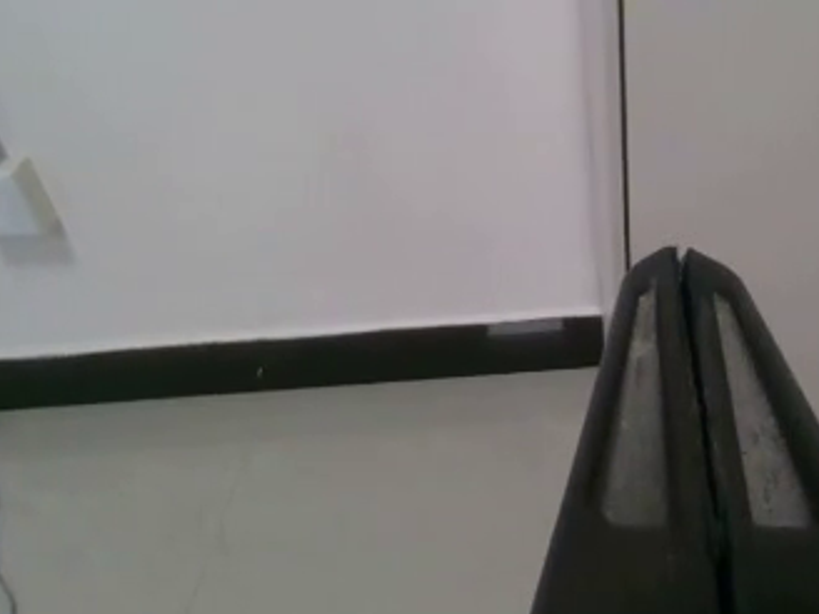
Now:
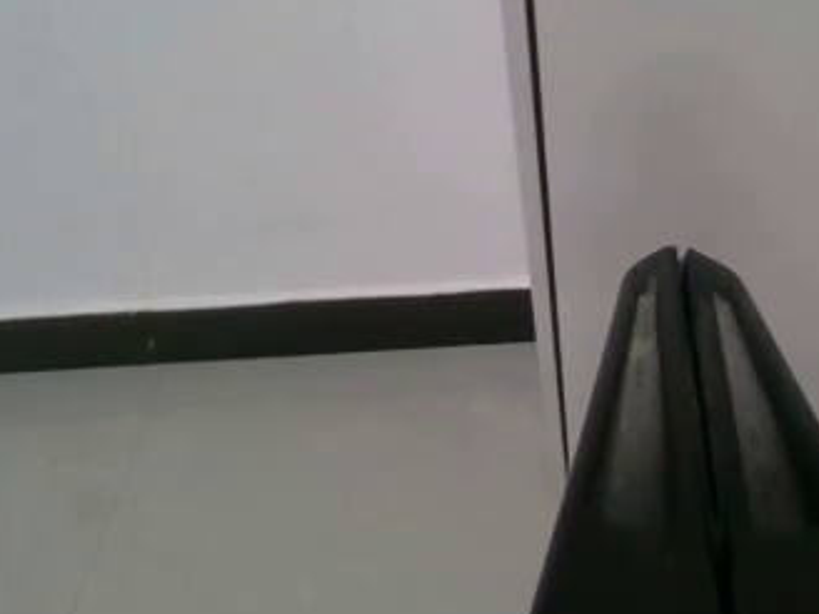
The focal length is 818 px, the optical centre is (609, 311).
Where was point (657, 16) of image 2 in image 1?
[713, 35]
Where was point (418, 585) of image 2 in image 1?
[503, 560]
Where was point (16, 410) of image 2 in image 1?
[146, 432]
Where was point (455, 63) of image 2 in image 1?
[533, 121]
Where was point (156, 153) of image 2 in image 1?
[290, 201]
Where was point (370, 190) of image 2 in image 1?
[459, 230]
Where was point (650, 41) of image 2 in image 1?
[708, 53]
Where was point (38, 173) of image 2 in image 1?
[194, 220]
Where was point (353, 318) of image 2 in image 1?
[437, 345]
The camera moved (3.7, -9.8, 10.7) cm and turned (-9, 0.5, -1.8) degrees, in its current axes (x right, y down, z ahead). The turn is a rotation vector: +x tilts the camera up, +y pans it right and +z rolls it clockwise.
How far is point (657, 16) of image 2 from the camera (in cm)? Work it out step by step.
In image 1: (713, 35)
Lens distortion: small
Without the rotation = (713, 35) rotated by (9, -0.5, 1.8) degrees = (724, -113)
Shift in y = -113 − 16 = -129 px
Pixels from centre = -113 − 311 = -424 px
Depth = (focal length × move down − pixels from centre × move ahead) ÷ shift = (818 × (-9.8) − (-424) × 10.7) ÷ (-129) = (-8016.4 − (-4536.8)) ÷ (-129) = -3479.6 ÷ (-129) = 27.0 cm
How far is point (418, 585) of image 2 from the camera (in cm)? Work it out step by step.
In image 1: (503, 560)
Lens distortion: small
Without the rotation = (503, 560) rotated by (9, -0.5, 1.8) degrees = (494, 422)
Shift in y = 422 − 585 = -163 px
Pixels from centre = 422 − 311 = 111 px
Depth = (focal length × move down − pixels from centre × move ahead) ÷ shift = (818 × (-9.8) − 111 × 10.7) ÷ (-163) = (-8016.4 − 1187.7) ÷ (-163) = -9204.1 ÷ (-163) = 56.5 cm
